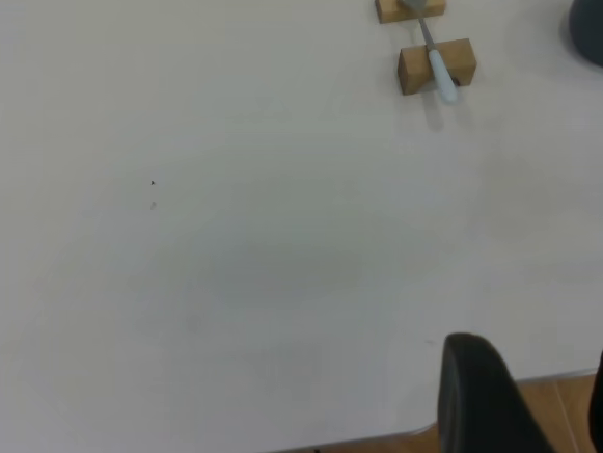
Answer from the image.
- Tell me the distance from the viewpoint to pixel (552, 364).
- 46.6 cm
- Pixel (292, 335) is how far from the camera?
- 48.9 cm
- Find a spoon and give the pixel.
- (433, 52)
